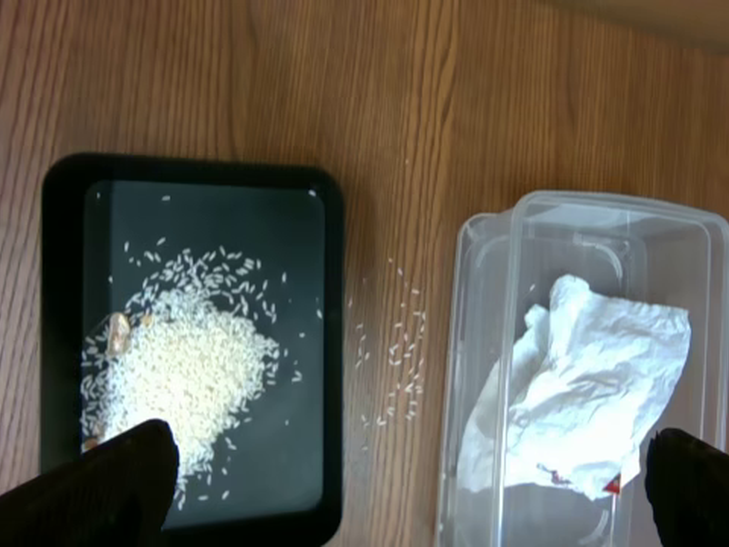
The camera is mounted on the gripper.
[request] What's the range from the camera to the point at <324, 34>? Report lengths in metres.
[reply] The range from the camera to the point at <324, 34> is 0.398 m.
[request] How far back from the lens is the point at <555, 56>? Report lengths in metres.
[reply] By my estimate, the point at <555, 56> is 0.438 m from the camera.
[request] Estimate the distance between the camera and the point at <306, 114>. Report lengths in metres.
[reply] The estimated depth of the point at <306, 114> from the camera is 0.394 m.
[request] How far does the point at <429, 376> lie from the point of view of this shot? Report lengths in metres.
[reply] The point at <429, 376> appears at a camera distance of 0.410 m.
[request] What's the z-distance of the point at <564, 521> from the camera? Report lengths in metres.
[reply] The point at <564, 521> lies at roughly 0.430 m from the camera.
